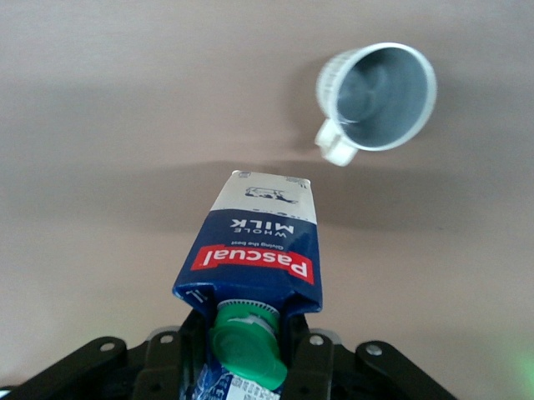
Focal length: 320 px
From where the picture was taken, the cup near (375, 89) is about 33 cm away.
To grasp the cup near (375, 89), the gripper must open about 9 cm.
